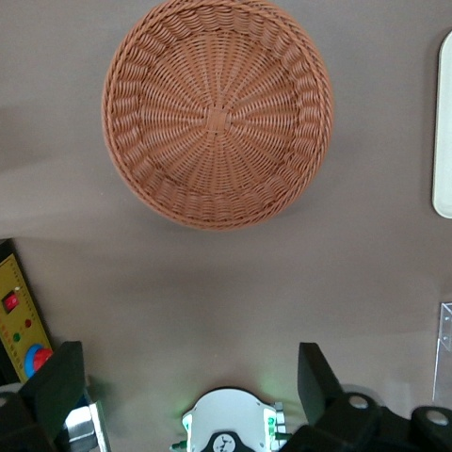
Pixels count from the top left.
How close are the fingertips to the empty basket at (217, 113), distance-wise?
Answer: about 39.3 cm
